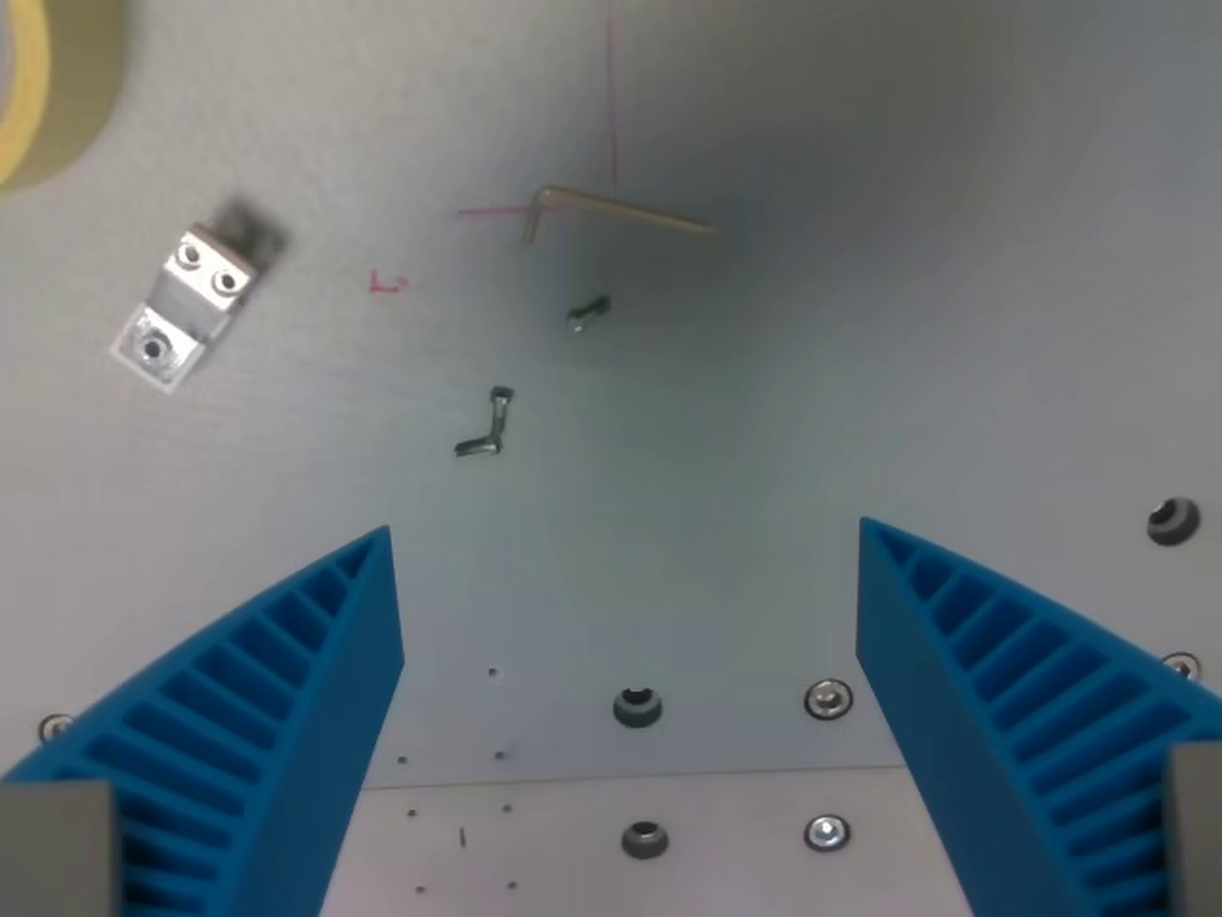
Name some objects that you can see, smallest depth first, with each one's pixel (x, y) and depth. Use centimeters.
1. yellow tape roll: [62, 60]; 30.0 cm
2. small metal screw: [188, 256]; 33.3 cm
3. silver metal bracket: [203, 283]; 33.5 cm
4. small metal screw: [581, 318]; 36.8 cm
5. small metal screw: [1184, 663]; 42.2 cm
6. small metal screw: [827, 698]; 42.7 cm
7. small metal screw: [52, 726]; 42.8 cm
8. small metal screw: [829, 831]; 44.5 cm

